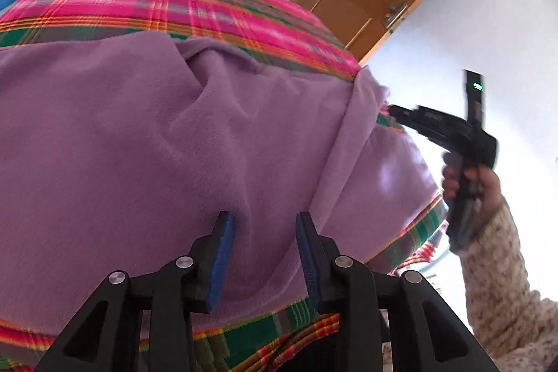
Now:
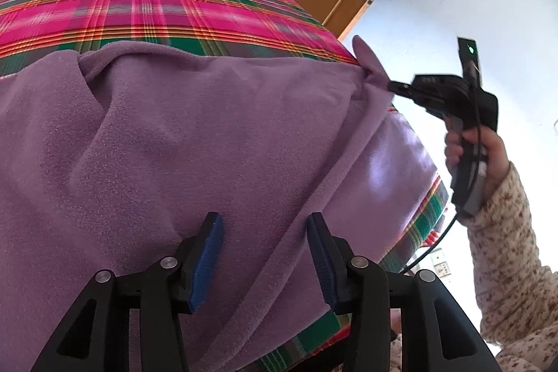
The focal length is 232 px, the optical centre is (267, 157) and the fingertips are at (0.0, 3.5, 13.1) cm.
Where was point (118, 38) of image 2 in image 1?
[182, 34]
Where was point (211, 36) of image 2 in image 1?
[258, 47]
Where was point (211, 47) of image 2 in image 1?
[259, 56]
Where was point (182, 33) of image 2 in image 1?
[234, 40]
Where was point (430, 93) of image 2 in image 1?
[433, 128]
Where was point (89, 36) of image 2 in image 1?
[154, 27]
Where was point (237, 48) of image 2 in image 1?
[279, 61]
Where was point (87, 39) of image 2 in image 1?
[153, 28]
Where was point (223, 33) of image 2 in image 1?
[267, 46]
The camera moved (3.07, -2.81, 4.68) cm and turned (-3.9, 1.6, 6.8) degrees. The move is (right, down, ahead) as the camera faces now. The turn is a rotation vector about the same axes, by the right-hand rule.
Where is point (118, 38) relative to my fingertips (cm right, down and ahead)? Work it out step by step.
Same point in image 1: (182, 34)
Lens distortion: too large to triangulate
Estimated depth ≈ 19.3 cm
Right of the camera ≈ -16.6 cm
Down from the camera ≈ -13.2 cm
From the fingertips = (right, down, depth) - fingertips = (-16.6, -13.2, 19.3) - (0.0, 3.5, 13.1) = (-16.6, -16.7, 6.2) cm
Between the fingers? no
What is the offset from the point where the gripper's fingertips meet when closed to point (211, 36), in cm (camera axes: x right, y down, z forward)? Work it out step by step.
Same point in image 1: (258, 47)
Lens distortion: too large to triangulate
Estimated depth ≈ 26.6 cm
Right of the camera ≈ -7.3 cm
Down from the camera ≈ -15.7 cm
From the fingertips = (right, down, depth) - fingertips = (-7.3, -15.7, 26.6) - (0.0, 3.5, 13.1) = (-7.3, -19.2, 13.5) cm
Between the fingers? no
